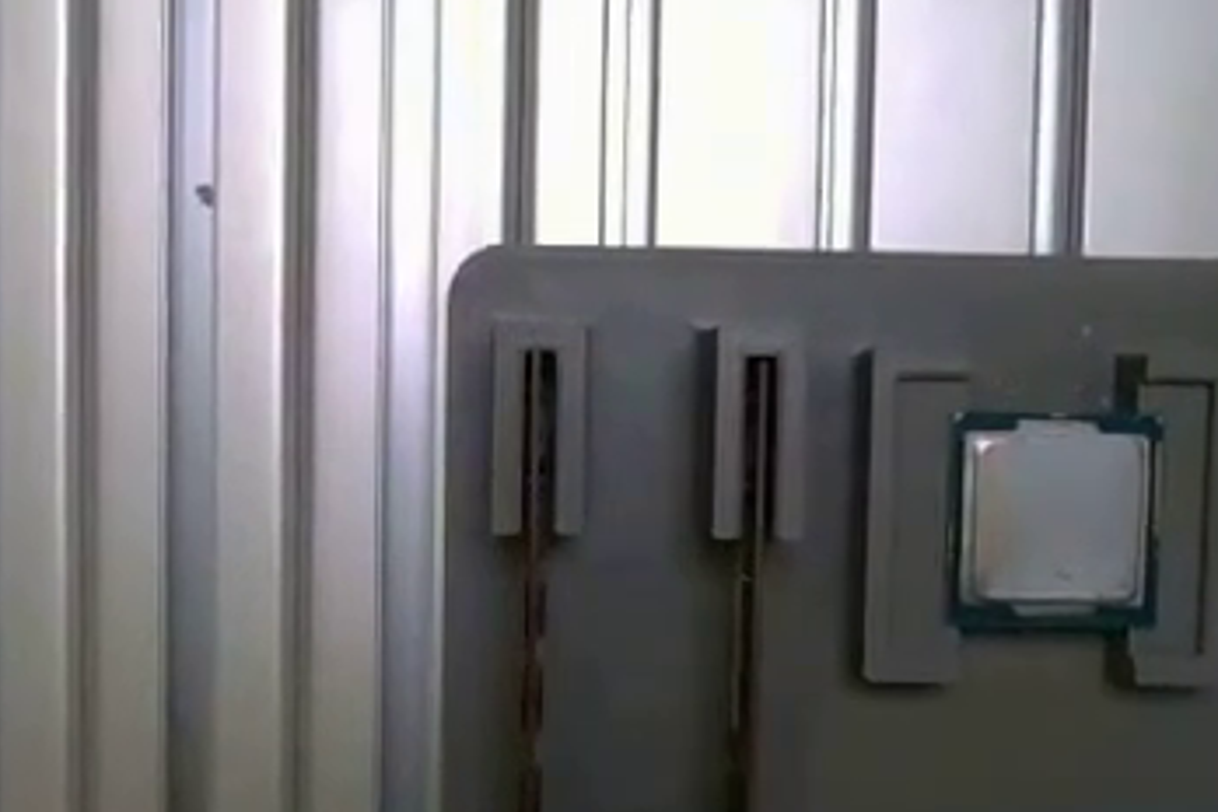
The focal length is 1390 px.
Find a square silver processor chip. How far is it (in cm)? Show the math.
Pixel: (1051, 547)
Edges: (1052, 617), (1057, 418)
Span in the image = sqrt((1057 - 1052)^2 + (617 - 418)^2) = 199 px
Physical span ≈ 3.4 cm
Distance = focal length * physical span / span in the image = 1390 * 3.4 / 199 = 23.7 cm
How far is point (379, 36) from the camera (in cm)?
24.9
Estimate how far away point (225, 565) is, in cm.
25.4
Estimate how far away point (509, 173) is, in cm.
25.1
